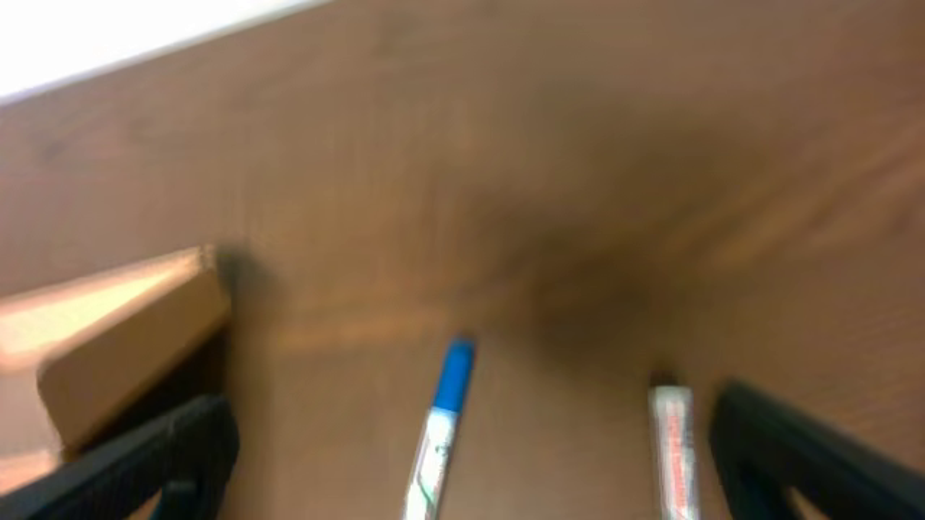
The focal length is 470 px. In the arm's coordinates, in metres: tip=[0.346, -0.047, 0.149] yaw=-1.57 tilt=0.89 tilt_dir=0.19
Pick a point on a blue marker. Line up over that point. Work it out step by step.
Blue marker: pixel (422, 499)
Going straight down, the gripper lands at: (529, 460)
Offset right in the picture ≈ -0.054 m
Offset up in the picture ≈ -0.018 m
Picture right, in the arm's axes = (cos(yaw), sin(yaw)) = (cos(-1.57), sin(-1.57)) = (0.001, -1.000)
Picture up, in the arm's axes = (-sin(yaw), cos(yaw)) = (1.000, 0.001)
Move = offset right × picture right + offset up × picture up = -0.054 × (0.001, -1.000) + (-0.018) × (1.000, 0.001) = (-0.018, 0.054) m
Target = tip + move = (0.346, -0.047) + (-0.018, 0.054) = (0.328, 0.007) m
Distance to move = √((-0.018)² + 0.054²) = 0.057 m
Lined up before the move (within 0.02 m)? 0.057 ≥ 0.02, so no
